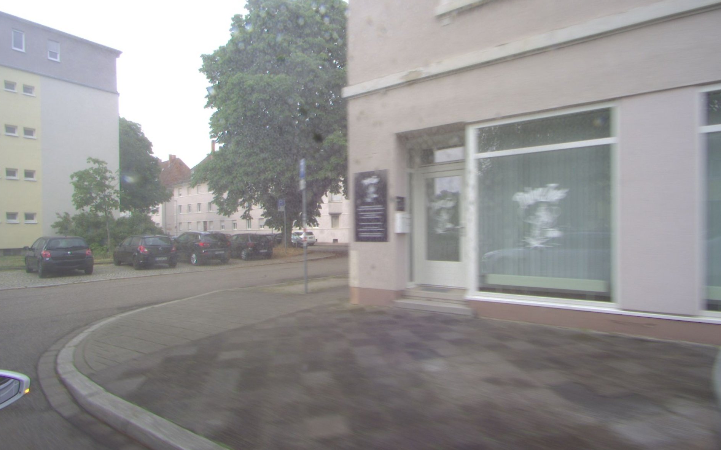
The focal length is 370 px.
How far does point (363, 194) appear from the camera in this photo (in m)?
6.96

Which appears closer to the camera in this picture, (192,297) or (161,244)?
(192,297)

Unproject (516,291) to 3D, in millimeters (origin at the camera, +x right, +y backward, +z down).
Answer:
(2311, -5537, 950)

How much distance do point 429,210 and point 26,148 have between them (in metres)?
30.1

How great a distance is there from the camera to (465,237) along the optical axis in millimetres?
6758

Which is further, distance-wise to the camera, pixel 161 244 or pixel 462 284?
pixel 161 244

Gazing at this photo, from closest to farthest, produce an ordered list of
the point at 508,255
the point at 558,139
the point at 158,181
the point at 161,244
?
1. the point at 558,139
2. the point at 508,255
3. the point at 161,244
4. the point at 158,181

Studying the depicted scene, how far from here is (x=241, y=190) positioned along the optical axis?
24948 millimetres

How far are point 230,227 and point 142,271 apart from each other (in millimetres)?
44679

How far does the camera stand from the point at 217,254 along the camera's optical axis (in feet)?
59.3

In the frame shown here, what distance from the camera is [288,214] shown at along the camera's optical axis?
25569 mm

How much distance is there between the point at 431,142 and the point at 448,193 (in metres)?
0.99

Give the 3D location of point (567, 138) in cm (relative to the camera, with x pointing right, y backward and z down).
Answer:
(300, -544, -120)

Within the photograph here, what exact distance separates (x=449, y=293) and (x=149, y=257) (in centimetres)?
1454

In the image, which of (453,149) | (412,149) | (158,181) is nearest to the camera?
(412,149)

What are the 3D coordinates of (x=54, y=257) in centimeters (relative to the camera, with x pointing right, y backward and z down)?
(-1128, -1373, 116)

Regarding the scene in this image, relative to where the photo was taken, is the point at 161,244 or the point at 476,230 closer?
the point at 476,230

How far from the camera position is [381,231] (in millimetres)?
6741

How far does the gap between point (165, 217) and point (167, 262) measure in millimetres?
64235

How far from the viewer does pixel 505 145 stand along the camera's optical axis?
5.98 meters

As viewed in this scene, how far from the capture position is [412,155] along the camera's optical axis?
24.0 ft

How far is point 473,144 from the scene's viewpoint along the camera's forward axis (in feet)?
19.4

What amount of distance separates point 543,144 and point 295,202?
21858 millimetres
